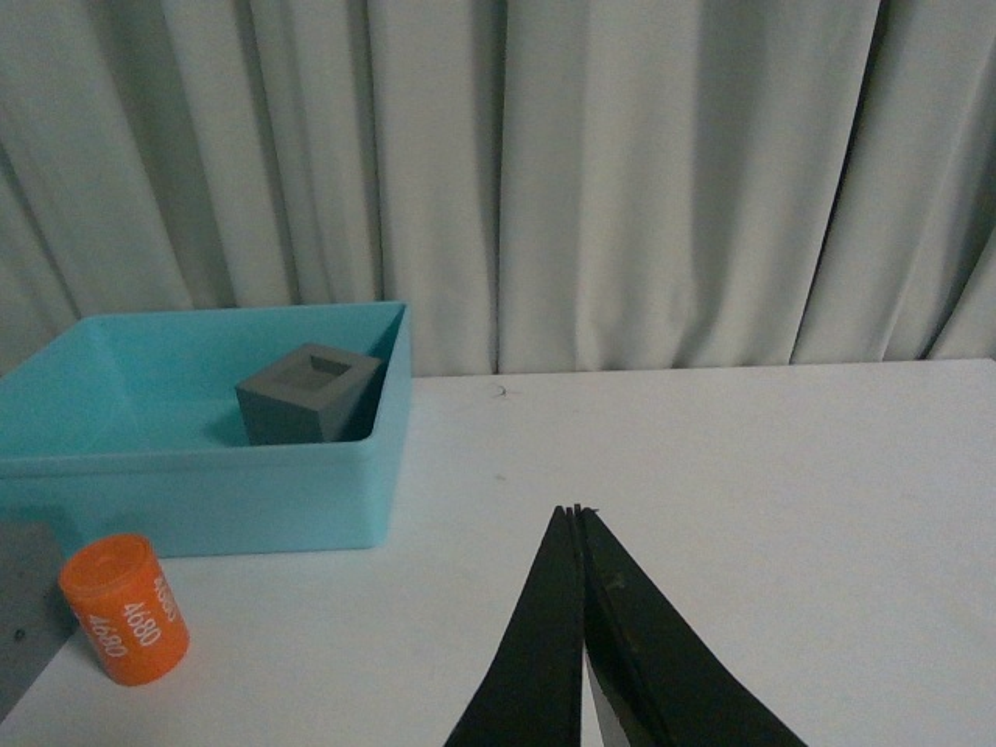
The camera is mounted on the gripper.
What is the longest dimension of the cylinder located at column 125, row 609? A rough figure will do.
9 centimeters.

